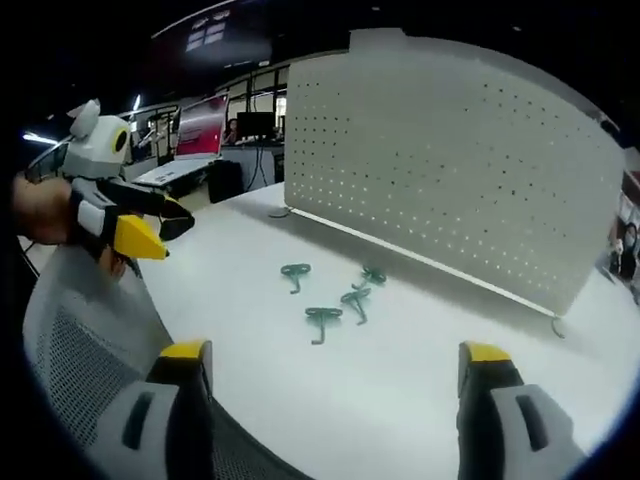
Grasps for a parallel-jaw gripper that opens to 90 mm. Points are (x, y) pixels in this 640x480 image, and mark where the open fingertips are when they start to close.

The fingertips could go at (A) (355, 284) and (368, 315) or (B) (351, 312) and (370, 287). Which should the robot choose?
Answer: A

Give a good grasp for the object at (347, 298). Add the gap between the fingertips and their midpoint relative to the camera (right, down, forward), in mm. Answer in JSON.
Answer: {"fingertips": [[354, 286], [365, 316]], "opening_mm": 57, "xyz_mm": [36, 74, 279]}

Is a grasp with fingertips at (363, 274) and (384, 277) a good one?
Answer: No

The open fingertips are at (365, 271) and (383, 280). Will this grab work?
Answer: No

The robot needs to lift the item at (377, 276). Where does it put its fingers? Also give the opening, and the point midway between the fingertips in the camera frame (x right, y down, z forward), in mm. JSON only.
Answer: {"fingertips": [[352, 264], [397, 287]], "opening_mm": 85, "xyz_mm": [66, 48, 329]}

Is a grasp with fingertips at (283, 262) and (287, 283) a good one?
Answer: Yes

